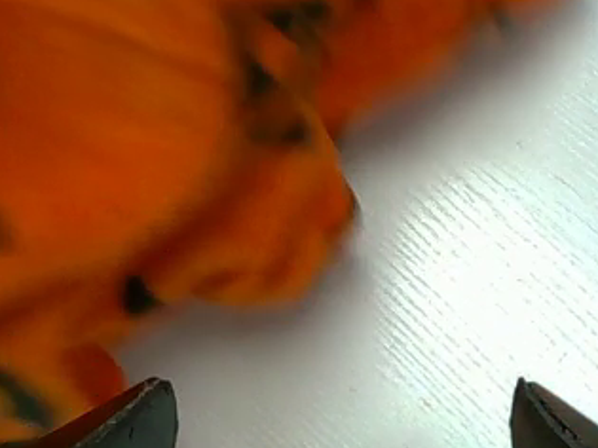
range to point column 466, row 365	12.4 inches
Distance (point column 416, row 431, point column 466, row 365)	1.4 inches
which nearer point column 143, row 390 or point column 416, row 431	point column 143, row 390
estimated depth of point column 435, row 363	12.6 inches
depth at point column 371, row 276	13.2 inches
